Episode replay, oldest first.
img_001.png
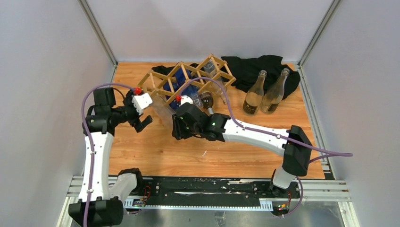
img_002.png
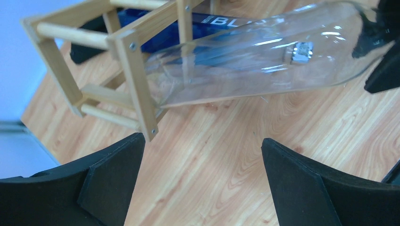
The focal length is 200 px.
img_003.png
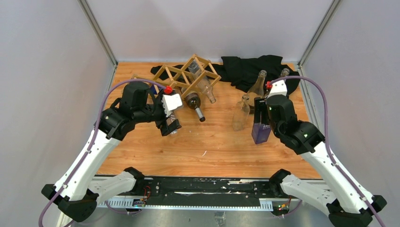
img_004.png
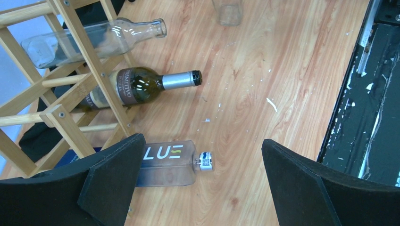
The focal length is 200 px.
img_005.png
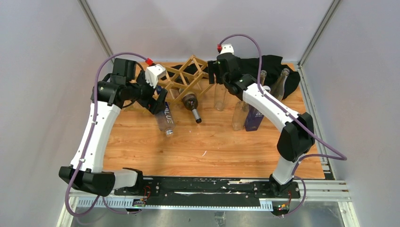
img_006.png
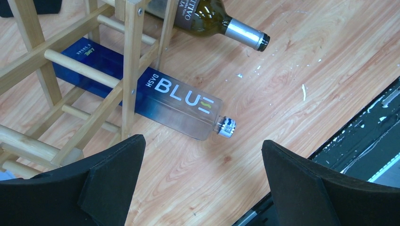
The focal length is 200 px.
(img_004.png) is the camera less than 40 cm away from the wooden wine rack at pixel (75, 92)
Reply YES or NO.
YES
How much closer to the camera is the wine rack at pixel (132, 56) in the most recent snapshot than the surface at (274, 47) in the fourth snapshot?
22.3 cm
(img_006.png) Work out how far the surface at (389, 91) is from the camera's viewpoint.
42.0 cm
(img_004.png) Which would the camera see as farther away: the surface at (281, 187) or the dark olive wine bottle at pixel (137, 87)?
the dark olive wine bottle at pixel (137, 87)
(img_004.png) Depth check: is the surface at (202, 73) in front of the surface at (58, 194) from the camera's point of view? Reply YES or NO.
NO
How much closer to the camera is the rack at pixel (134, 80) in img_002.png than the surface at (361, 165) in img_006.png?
24.2 cm
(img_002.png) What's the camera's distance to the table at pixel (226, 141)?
37.1 cm
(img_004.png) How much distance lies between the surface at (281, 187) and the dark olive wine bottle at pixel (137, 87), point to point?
31.7 cm
